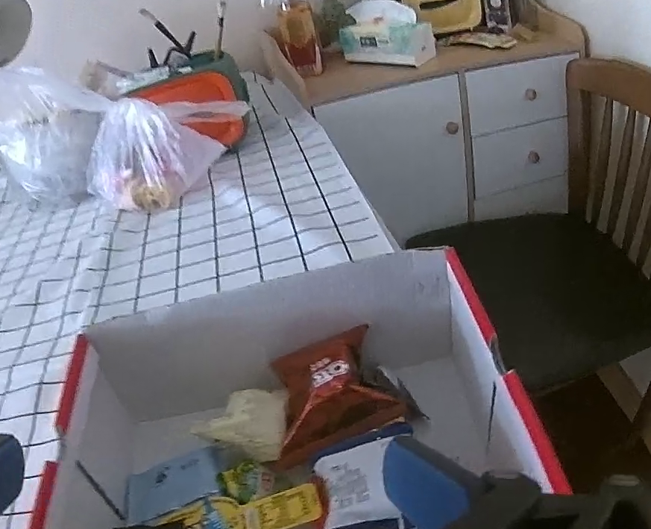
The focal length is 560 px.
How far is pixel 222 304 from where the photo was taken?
38.8 centimetres

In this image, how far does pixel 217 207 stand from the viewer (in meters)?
0.726

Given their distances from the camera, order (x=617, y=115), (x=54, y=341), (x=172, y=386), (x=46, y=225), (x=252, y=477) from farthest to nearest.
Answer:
(x=617, y=115) > (x=46, y=225) > (x=54, y=341) > (x=172, y=386) > (x=252, y=477)

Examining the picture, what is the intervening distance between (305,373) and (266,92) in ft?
2.644

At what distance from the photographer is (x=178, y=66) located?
812 mm

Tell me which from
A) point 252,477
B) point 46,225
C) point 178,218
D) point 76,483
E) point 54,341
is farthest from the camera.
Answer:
point 46,225

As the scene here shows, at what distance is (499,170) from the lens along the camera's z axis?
3.561 ft

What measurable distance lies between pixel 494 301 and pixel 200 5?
32.84 inches

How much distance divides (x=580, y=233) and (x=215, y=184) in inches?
29.72

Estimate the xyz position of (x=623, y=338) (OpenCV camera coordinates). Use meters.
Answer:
(0.506, 0.109, 0.830)

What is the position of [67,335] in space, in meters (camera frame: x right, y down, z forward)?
(-0.279, 0.076, 0.555)

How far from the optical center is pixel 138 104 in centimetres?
69.2

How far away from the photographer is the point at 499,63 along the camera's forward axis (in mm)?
966

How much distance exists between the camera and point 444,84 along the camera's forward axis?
0.963 m

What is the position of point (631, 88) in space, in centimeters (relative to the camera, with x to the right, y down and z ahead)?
(56.4, -31.7, 85.4)

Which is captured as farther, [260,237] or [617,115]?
[617,115]

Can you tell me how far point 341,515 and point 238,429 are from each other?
4.60 inches

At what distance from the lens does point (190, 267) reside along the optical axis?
620mm

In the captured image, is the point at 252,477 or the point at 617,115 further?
the point at 617,115

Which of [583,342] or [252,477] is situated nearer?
[252,477]

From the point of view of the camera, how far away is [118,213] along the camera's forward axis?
758 mm

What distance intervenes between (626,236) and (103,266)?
3.109ft

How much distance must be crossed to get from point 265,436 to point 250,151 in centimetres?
57.7
